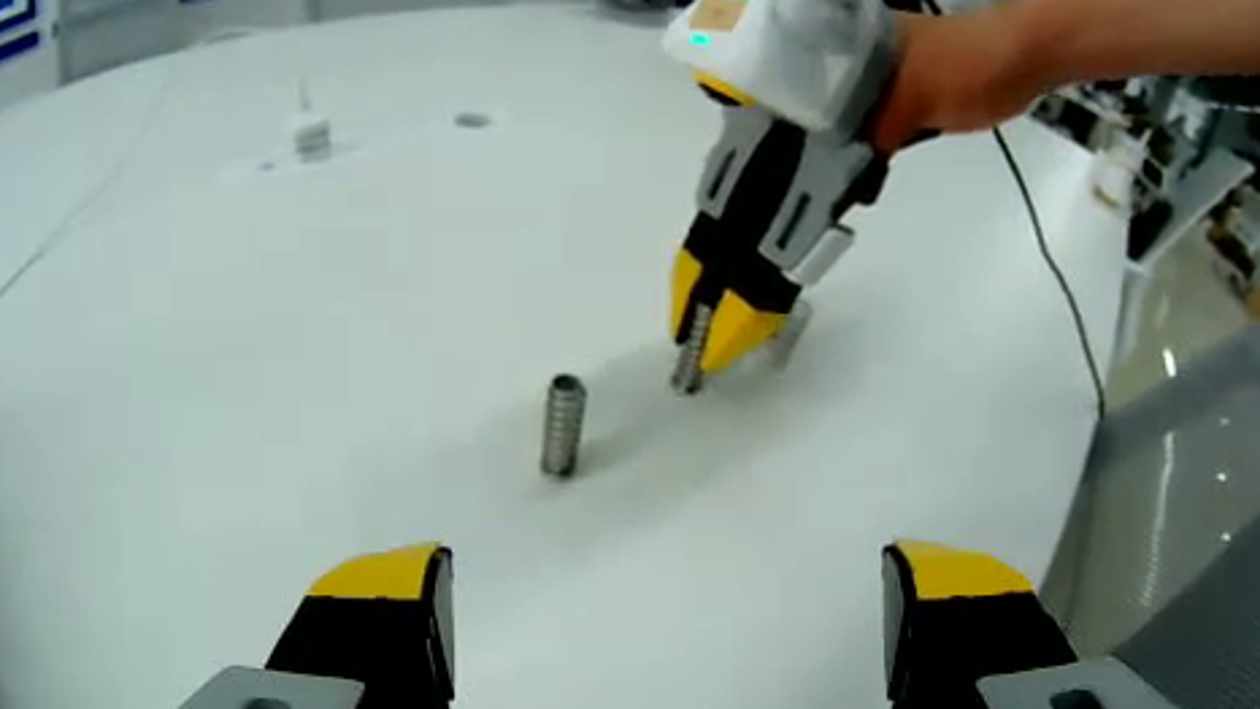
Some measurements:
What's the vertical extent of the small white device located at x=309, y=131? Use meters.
0.041 m.

